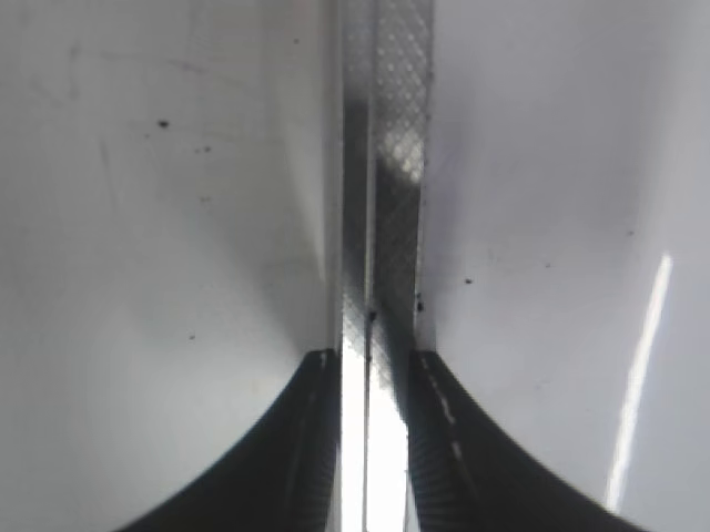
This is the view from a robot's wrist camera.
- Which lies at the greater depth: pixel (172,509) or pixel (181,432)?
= pixel (181,432)
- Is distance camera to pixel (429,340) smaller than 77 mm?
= nope
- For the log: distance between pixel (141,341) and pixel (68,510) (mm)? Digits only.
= 53
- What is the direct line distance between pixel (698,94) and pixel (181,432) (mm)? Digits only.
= 141
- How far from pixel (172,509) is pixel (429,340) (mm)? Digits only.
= 73
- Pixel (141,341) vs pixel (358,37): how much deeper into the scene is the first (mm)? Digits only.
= 26
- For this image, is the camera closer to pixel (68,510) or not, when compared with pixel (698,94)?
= nope
